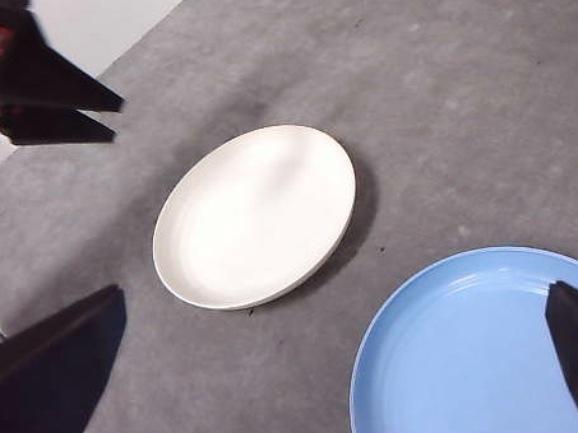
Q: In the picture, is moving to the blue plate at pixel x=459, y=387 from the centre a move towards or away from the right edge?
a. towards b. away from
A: a. towards
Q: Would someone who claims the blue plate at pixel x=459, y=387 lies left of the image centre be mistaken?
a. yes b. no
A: a. yes
